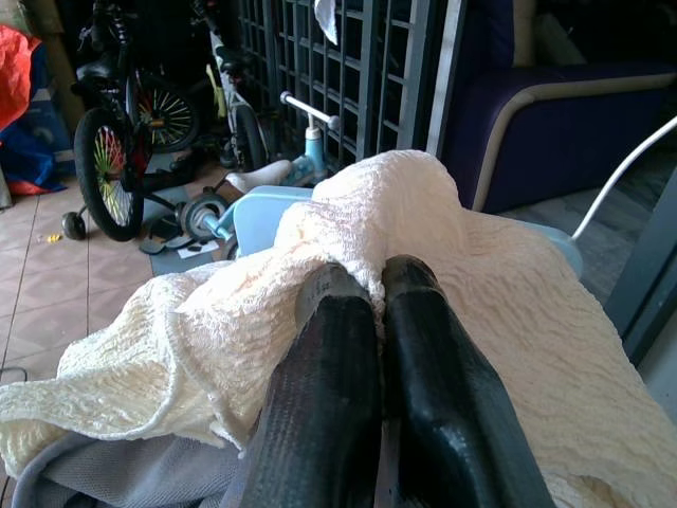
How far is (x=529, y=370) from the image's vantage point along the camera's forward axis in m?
0.10

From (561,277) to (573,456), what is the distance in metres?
0.05

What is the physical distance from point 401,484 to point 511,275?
68 mm

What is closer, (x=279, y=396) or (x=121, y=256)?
(x=279, y=396)

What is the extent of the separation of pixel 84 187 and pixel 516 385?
134.5 centimetres

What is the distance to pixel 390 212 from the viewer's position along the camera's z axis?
0.363ft

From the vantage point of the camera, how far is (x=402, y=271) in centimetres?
8.1

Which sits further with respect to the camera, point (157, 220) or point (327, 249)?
point (157, 220)

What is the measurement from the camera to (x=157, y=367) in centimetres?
13.7

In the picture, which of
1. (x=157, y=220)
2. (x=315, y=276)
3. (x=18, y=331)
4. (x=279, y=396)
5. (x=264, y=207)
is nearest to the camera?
(x=279, y=396)

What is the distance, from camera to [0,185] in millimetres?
1584

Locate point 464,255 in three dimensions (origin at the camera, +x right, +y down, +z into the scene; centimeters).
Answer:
(3.6, 0.2, 12.2)

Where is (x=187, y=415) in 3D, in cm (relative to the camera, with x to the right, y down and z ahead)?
(-4.1, 4.6, 11.7)

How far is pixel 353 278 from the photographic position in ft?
0.27

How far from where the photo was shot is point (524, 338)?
0.341 feet

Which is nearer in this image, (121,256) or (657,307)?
(657,307)

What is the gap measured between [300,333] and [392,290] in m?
0.02

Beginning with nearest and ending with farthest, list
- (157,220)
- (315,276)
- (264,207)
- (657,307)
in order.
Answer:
(315,276) < (264,207) < (657,307) < (157,220)

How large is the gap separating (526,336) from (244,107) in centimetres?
153.8

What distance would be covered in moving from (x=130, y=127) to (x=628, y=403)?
1602 mm

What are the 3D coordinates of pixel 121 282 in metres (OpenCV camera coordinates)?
(-0.646, 0.099, 1.266)

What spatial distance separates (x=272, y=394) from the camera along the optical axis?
2.39 inches

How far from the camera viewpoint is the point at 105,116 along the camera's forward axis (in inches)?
52.30
